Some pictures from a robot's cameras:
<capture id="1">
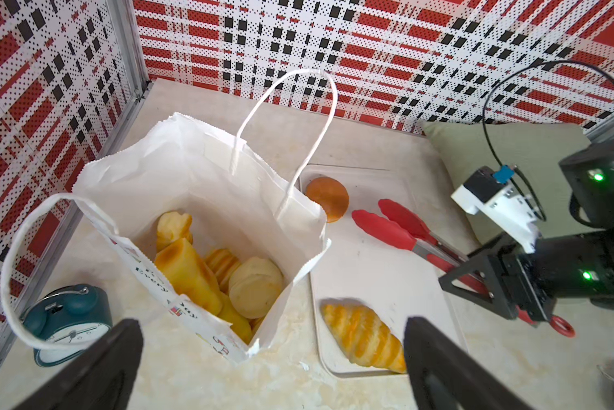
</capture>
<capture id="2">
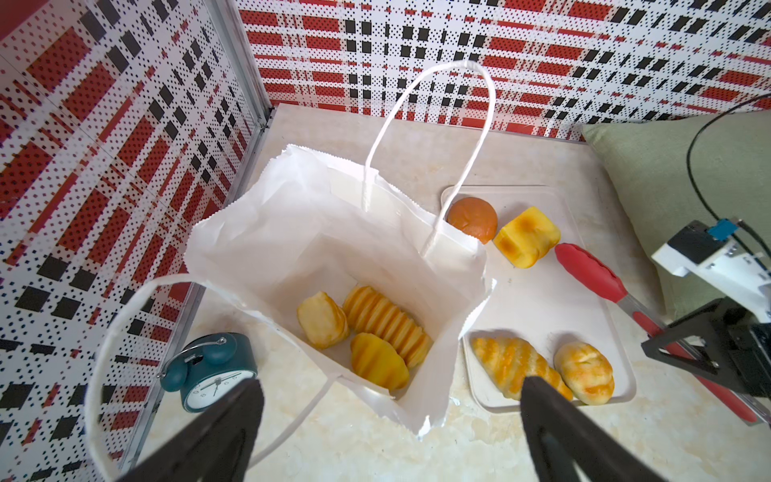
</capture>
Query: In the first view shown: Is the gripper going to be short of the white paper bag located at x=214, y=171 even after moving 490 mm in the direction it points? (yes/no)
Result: No
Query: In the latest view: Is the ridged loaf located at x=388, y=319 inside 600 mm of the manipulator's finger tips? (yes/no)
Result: Yes
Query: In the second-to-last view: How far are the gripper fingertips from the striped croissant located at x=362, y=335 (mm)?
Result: 391
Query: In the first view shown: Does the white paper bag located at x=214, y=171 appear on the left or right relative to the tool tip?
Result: left
